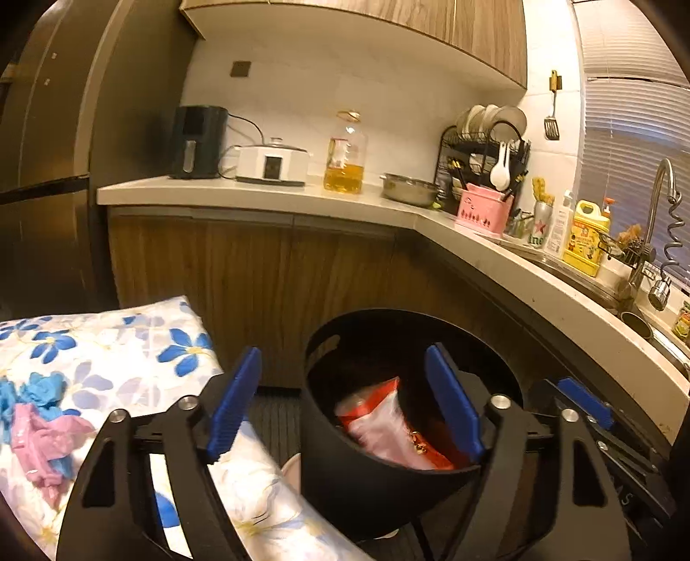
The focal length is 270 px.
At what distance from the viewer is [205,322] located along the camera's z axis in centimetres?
76.1

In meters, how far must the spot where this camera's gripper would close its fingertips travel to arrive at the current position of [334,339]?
0.191

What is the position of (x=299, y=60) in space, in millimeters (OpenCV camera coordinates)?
(-205, -1031, 905)

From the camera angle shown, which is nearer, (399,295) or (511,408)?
(511,408)

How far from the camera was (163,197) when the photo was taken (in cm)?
57.3

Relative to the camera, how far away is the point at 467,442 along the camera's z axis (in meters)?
0.065

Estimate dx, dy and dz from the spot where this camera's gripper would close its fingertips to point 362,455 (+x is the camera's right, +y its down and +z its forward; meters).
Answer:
(0.012, 0.073, 0.010)

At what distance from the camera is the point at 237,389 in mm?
83

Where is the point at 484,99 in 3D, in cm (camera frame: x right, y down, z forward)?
(79.0, -102.2, 106.7)

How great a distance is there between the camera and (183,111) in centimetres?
72.3

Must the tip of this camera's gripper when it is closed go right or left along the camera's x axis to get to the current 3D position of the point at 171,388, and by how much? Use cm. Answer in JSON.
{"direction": "left", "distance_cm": 19.1}

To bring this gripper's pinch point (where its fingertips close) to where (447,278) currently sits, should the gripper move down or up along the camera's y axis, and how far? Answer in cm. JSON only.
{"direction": "up", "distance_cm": 4.5}

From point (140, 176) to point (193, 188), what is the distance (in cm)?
44.0

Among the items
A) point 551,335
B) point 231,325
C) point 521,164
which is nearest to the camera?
point 551,335

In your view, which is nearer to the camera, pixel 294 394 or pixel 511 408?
pixel 511 408

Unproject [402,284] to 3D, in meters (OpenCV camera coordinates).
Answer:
(0.183, 0.006, 0.811)

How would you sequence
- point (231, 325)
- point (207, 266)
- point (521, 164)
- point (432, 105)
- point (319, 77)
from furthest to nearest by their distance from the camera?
point (432, 105), point (319, 77), point (521, 164), point (231, 325), point (207, 266)

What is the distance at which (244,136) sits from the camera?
1012mm

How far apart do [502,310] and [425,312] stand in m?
0.282

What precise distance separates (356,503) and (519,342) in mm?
350

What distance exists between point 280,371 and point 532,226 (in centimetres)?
107.6

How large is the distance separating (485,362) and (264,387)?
88.9 cm

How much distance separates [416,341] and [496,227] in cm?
52.7

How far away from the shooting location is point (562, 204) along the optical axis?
2.100 feet

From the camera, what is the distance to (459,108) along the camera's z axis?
3.643 ft

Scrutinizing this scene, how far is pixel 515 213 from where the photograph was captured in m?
0.878
